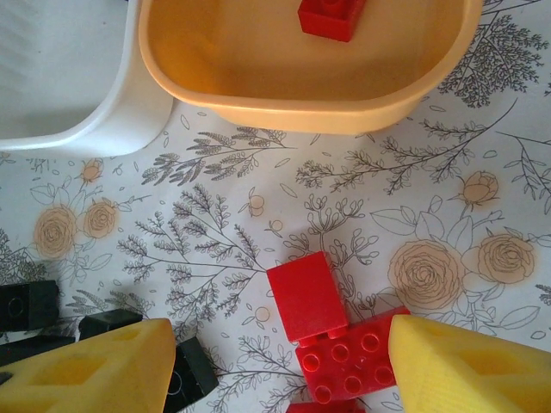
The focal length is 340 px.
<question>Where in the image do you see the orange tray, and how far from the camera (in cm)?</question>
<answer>(310, 77), 21.4 cm</answer>
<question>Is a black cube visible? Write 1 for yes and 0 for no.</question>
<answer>1</answer>
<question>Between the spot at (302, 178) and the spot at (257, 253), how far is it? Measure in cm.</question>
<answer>5.5</answer>
